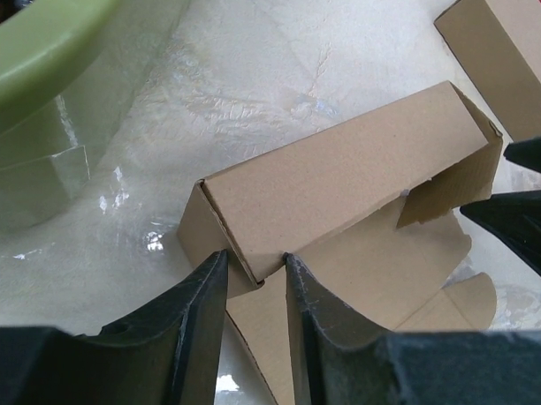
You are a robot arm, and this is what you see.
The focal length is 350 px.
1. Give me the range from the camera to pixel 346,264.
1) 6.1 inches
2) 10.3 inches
2
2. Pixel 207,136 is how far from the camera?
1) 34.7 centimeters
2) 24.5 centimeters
2
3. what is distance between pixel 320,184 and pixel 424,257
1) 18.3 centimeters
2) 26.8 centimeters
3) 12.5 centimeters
1
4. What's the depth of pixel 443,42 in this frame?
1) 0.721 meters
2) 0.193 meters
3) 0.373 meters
3
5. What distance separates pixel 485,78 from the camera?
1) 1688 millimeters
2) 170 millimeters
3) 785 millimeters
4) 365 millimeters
4
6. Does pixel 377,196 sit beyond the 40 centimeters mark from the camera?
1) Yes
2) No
2
